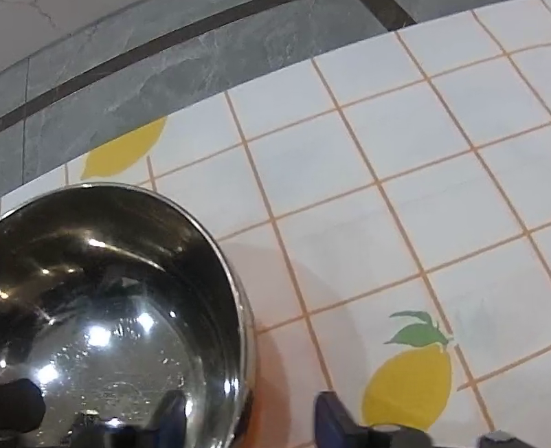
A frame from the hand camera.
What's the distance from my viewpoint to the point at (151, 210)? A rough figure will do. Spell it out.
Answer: one hundred fifty-four millimetres
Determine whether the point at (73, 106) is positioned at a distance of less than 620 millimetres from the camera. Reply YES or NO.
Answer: NO
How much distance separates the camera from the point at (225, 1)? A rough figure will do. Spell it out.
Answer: one thousand seventy-four millimetres
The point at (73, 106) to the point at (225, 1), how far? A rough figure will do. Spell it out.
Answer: four hundred six millimetres
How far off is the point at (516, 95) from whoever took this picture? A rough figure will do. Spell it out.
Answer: two hundred thirty-eight millimetres
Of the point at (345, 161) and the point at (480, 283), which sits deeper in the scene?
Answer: the point at (345, 161)
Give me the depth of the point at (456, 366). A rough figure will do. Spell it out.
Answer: one hundred seventy-eight millimetres
